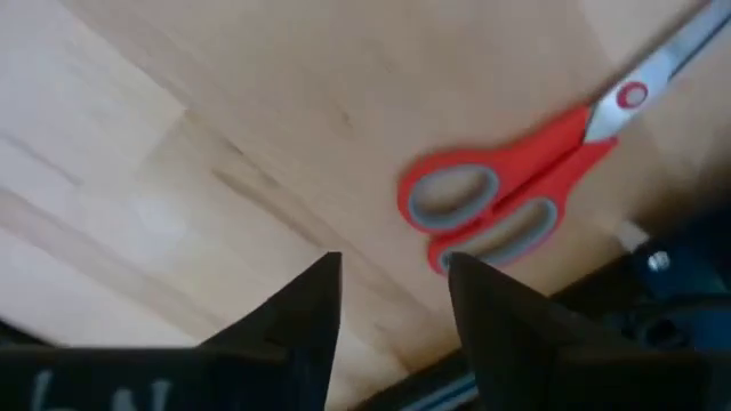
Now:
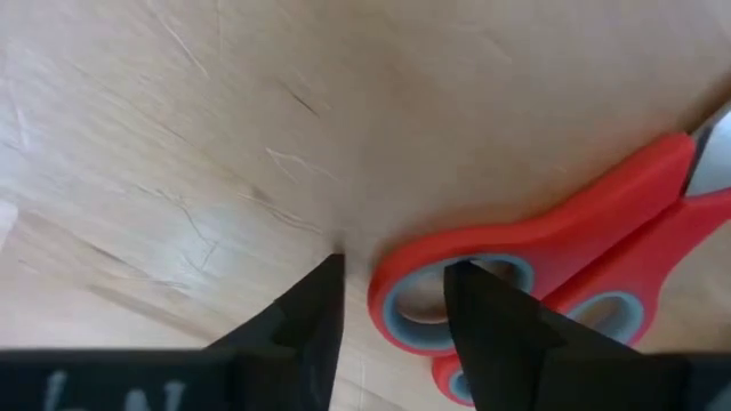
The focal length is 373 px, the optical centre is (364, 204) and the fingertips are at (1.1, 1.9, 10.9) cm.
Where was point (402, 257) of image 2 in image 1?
[420, 167]
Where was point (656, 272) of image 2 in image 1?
[565, 186]
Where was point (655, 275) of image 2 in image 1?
[564, 188]
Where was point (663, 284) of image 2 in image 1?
[568, 195]
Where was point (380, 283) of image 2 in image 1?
[405, 183]
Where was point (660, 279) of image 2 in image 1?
[567, 191]
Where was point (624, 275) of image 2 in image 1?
[548, 187]
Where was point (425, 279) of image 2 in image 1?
[436, 180]
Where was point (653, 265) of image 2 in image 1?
[564, 181]
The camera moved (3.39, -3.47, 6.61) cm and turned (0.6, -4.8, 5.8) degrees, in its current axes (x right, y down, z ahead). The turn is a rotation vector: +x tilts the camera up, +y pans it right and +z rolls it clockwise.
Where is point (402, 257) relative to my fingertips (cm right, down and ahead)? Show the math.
Same point in image 1: (420, 167)
Lens distortion: small
Without the rotation = (420, 167) rotated by (-0.6, 4.8, -5.8) degrees = (448, 163)
Disparity in y = 163 − 257 = -94 px
Pixels from centre = 163 − 204 = -41 px
Depth = (focal length × move down − pixels from centre × move ahead) / disparity = (373 × (-3.47) − (-41) × 6.61) / (-94) = (-1294.31 − (-271.01)) / (-94) = -1023.3 / (-94) = 10.9 cm
Right of the camera = (x − centre x) × depth / focal length = (402 − 364) × 10.9 / 373 = 1.1 cm
Down from the camera = (y − centre y) × depth / focal length = (257 − 204) × 10.9 / 373 = 1.5 cm
Offset = (right, down, depth) − fingertips = (1.1, 1.5, 10.9) − (1.1, 1.9, 10.9) = (0.0, -0.4, 0.0) cm
Between the fingers? yes
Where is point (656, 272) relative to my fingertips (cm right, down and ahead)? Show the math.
Same point in image 1: (565, 186)
Lens distortion: small
Without the rotation = (565, 186) rotated by (-0.6, 4.8, -5.8) degrees = (604, 166)
Disparity in y = 166 − 272 = -106 px
Pixels from centre = 166 − 204 = -38 px
Depth = (focal length × move down − pixels from centre × move ahead) / disparity = (373 × (-3.47) − (-38) × 6.61) / (-106) = (-1294.31 − (-251.18)) / (-106) = -1043.13 / (-106) = 9.8 cm
Right of the camera = (x − centre x) × depth / focal length = (656 − 364) × 9.8 / 373 = 7.7 cm
Down from the camera = (y − centre y) × depth / focal length = (272 − 204) × 9.8 / 373 = 1.8 cm
Offset = (right, down, depth) − fingertips = (7.7, 1.8, 9.8) − (1.1, 1.9, 10.9) = (6.6, -0.1, -1.1) cm
Between the fingers? no
